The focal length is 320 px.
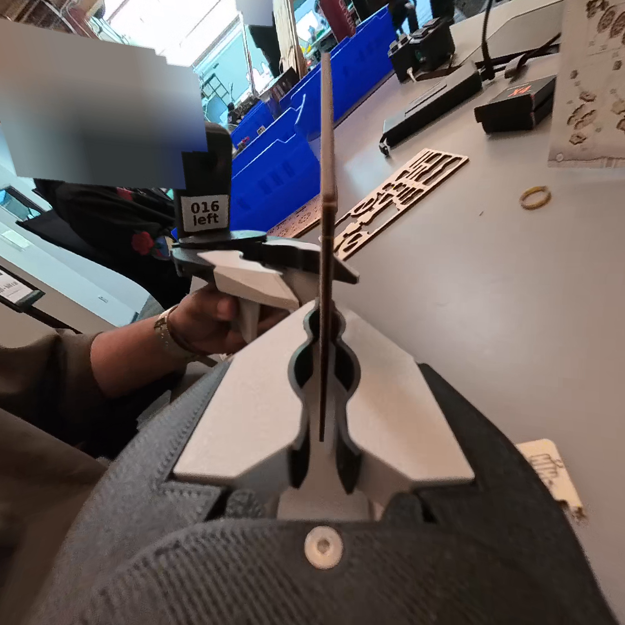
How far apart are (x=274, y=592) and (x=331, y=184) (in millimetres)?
76

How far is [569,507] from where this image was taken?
0.367ft

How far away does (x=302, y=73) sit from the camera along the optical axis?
1.068m

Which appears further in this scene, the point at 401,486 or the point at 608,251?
the point at 608,251

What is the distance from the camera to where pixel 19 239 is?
3558 mm

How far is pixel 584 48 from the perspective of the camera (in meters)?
0.183

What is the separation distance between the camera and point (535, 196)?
0.744 ft

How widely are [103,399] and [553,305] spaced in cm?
43.1

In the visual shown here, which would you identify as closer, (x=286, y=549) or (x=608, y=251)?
(x=286, y=549)

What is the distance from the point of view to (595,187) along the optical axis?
0.198 m

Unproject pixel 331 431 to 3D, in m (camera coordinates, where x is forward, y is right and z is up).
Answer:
(0.206, 0.013, -0.080)

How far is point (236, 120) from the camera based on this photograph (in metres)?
2.228

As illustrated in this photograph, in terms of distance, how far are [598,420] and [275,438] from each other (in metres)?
0.139

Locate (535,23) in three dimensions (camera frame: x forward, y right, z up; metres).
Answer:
(0.417, 0.289, 0.372)

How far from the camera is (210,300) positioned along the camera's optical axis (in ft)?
0.826

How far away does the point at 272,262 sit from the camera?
0.246m

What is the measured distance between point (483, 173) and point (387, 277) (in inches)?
5.07

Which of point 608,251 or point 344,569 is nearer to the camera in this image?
point 344,569

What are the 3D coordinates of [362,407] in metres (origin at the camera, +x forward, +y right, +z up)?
(0.078, 0.013, -0.024)

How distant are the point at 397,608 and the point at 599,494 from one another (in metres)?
0.120

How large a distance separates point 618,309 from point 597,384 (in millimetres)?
41
